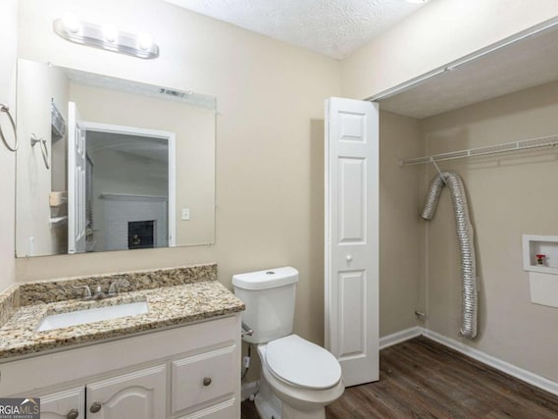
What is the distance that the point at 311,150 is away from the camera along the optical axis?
217cm

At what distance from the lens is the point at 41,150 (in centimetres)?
146

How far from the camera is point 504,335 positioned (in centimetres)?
221

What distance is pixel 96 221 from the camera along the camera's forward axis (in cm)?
157

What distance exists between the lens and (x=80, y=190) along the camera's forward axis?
1.53 metres

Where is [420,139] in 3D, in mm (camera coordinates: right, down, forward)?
(1452, -714, 2880)

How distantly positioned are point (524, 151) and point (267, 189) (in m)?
1.97

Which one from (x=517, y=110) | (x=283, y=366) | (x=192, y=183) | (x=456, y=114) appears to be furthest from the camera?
(x=456, y=114)

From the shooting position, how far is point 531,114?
2072 millimetres

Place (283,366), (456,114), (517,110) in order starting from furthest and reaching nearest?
(456,114), (517,110), (283,366)

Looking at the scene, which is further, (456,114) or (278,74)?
(456,114)

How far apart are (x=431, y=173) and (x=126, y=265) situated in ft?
8.86

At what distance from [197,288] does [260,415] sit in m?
0.90

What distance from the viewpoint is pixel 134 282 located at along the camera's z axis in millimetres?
1587

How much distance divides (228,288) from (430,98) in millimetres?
2172

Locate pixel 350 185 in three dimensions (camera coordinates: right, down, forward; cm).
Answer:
(52, -17, 203)

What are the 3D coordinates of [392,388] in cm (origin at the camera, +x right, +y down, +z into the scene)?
(82, 129, 203)

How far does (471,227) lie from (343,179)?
4.21 feet

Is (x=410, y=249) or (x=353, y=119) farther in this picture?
(x=410, y=249)

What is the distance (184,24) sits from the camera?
1744mm

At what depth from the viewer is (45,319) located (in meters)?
1.32

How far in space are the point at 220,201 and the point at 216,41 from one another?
1.01 metres

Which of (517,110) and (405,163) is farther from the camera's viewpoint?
(405,163)
